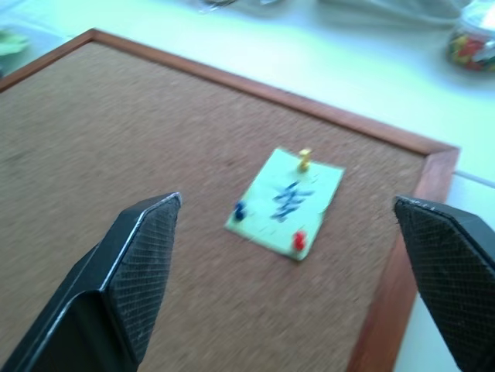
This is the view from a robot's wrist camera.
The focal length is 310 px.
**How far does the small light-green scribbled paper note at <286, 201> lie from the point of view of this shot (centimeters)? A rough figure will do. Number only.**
20

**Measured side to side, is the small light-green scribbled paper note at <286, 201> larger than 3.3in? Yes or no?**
no

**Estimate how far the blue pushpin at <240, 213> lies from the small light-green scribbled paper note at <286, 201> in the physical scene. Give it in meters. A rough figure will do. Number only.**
0.03

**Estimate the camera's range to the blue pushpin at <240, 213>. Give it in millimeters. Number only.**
193

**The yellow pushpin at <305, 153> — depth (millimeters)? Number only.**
217

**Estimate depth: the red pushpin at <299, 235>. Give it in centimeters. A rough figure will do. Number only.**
18

